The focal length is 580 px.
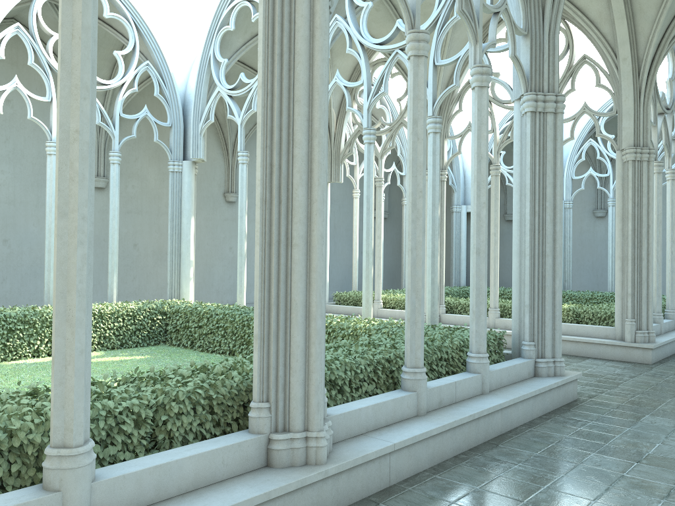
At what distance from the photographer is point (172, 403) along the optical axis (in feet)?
13.2

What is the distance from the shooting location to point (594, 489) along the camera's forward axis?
4719 millimetres

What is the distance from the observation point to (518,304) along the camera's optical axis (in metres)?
7.93

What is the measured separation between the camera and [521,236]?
789 cm

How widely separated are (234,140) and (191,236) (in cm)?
707

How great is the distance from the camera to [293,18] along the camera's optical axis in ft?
14.0

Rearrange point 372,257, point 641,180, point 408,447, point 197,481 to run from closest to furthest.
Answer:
point 197,481 → point 408,447 → point 372,257 → point 641,180

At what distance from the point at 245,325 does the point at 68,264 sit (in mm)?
7207

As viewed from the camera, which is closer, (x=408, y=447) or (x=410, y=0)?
(x=408, y=447)

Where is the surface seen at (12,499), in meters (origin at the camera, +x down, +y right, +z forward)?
(1.25, -1.66, 2.98)

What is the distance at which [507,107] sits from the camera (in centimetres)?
1312

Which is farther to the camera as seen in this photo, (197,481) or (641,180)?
(641,180)

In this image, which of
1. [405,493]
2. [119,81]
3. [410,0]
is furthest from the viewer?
[119,81]

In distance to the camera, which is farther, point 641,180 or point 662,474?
point 641,180

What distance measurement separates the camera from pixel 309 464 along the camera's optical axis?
4.19 m

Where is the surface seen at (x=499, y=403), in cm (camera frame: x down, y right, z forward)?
(157, 170, 611)

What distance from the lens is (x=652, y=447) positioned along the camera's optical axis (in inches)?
230

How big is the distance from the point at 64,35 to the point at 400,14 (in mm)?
11308

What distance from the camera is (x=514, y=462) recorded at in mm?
5336

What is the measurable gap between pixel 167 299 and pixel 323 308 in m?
9.77

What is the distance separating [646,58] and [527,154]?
5.26 metres

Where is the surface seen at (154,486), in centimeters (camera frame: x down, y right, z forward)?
(139, -109, 349)

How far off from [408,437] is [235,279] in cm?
1560
